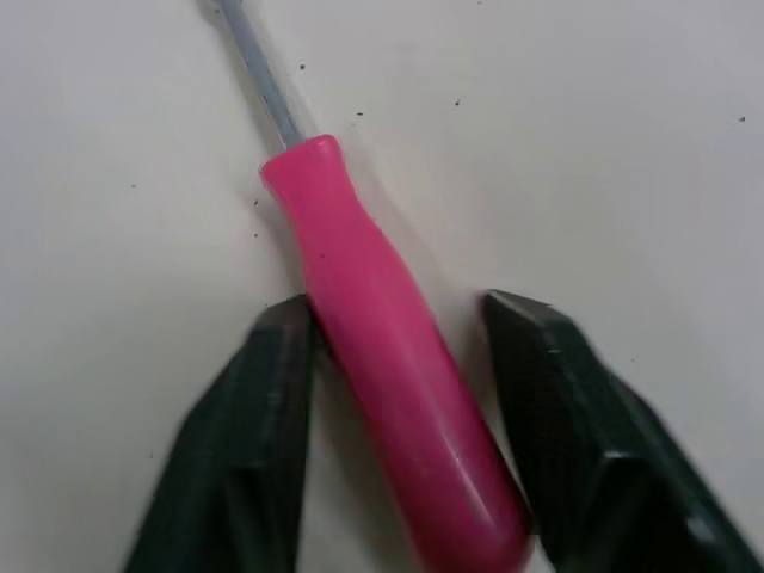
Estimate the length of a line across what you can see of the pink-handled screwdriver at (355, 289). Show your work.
Real size ≈ 2.1 cm
Endpoints: (314, 309), (405, 267)
Size in pixels = √((405 − 314)² + (309 − 267)²) = 100 px
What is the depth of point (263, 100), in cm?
11.2
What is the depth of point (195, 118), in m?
0.114
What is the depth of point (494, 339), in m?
0.097
